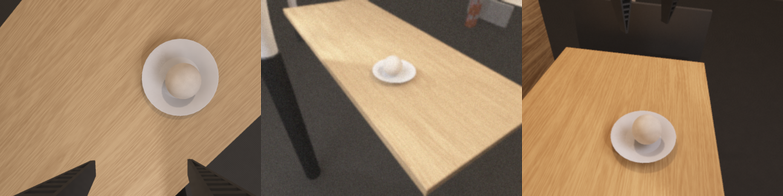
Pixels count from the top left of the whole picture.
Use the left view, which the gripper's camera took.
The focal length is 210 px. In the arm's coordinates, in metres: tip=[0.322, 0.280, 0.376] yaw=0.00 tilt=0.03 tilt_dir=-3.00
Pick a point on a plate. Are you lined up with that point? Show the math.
Plate: at (170, 58)
Where the gripper would land: (155, 101)
Offset right in the image ≈ 0.031 m
Offset up in the image ≈ 0.085 m
Image right, in the arm's axes = (cos(yaw), sin(yaw)) = (cos(0.00), sin(0.00)) = (1.000, 0.000)
Image up, in the arm's axes = (-sin(yaw), cos(yaw)) = (0.000, 1.000)
Move = offset right × image right + offset up × image up = 0.031 × (1.000, 0.000) + 0.085 × (0.000, 1.000) = (0.031, 0.085) m
Goal = tip + move = (0.322, 0.280) + (0.031, 0.085) = (0.353, 0.365) m
Distance to move = √(0.031² + 0.085²) = 0.090 m
Lined up (within 0.02 m)? 0.090 ≥ 0.02, so no
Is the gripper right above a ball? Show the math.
Ball: at (183, 81)
Where the gripper would land: (155, 101)
Offset right in the image ≈ 0.050 m
Offset up in the image ≈ 0.043 m
Image right, in the arm's axes = (cos(yaw), sin(yaw)) = (cos(0.00), sin(0.00)) = (1.000, 0.000)
Image up, in the arm's axes = (-sin(yaw), cos(yaw)) = (0.000, 1.000)
Move = offset right × image right + offset up × image up = 0.050 × (1.000, 0.000) + 0.043 × (0.000, 1.000) = (0.050, 0.043) m
Goal = tip + move = (0.322, 0.280) + (0.050, 0.043) = (0.372, 0.323) m
Distance to move = √(0.050² + 0.043²) = 0.066 m
Lined up (within 0.02 m)? 0.066 ≥ 0.02, so no
